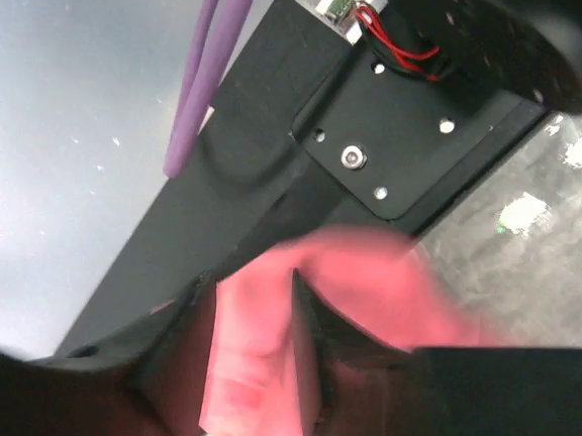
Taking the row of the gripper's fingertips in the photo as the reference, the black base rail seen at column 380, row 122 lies above it.
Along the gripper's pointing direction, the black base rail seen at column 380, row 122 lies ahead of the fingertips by 7.7 cm.
